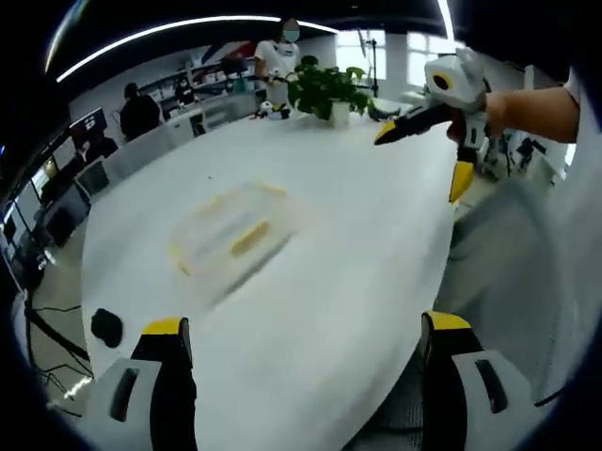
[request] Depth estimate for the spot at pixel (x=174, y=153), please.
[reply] About 757 millimeters
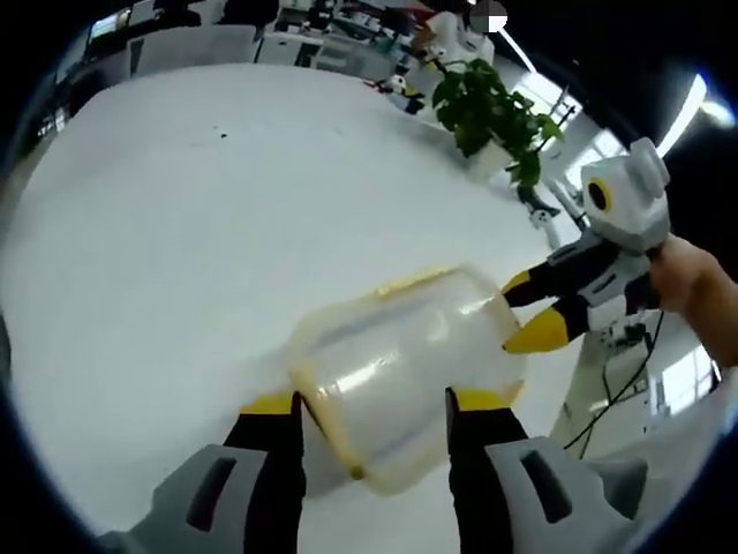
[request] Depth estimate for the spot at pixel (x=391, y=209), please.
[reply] About 319 millimeters
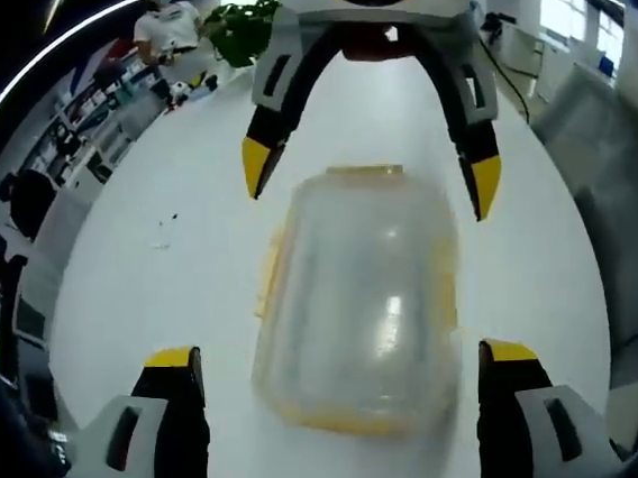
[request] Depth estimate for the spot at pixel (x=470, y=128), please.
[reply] About 100 millimeters
